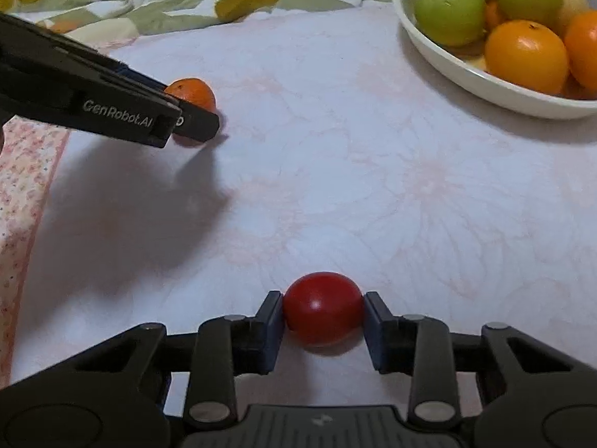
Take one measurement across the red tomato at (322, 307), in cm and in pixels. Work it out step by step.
Actual size ≈ 3.0 cm
Endpoints: (317, 272), (329, 348)
Size in the image = sqrt((329 - 317)^2 + (348 - 272)^2) = 77 px
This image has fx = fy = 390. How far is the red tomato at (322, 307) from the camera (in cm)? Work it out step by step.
Depth = focal length * actual size / size in the image = 390 * 3.0 / 77 = 15.2 cm
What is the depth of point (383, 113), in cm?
23.4
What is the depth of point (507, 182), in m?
0.203
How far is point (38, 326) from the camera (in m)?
0.170
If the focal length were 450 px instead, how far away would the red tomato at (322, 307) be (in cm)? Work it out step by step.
Depth = focal length * actual size / size in the image = 450 * 3.0 / 77 = 17.5 cm
